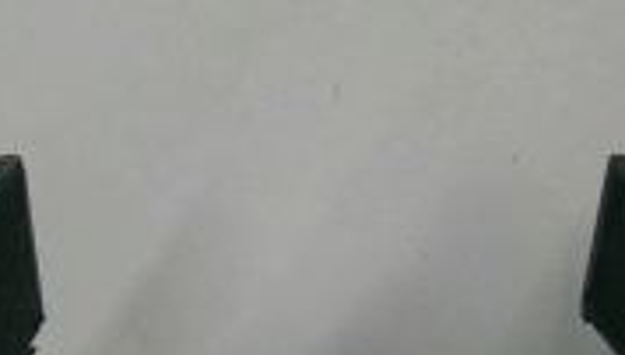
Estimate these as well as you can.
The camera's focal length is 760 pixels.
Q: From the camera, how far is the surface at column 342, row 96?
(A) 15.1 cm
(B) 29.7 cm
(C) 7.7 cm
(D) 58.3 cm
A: (A)
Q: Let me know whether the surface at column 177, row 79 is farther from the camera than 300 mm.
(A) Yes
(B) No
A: (B)
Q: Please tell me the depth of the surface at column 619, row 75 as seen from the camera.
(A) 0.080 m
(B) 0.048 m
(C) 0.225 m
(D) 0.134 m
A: (D)
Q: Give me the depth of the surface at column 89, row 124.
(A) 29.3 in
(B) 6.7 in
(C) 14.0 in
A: (B)
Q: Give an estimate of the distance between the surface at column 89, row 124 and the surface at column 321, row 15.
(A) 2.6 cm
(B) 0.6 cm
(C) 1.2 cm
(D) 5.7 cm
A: (D)
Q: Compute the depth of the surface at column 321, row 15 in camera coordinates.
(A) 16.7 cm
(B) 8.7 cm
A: (A)
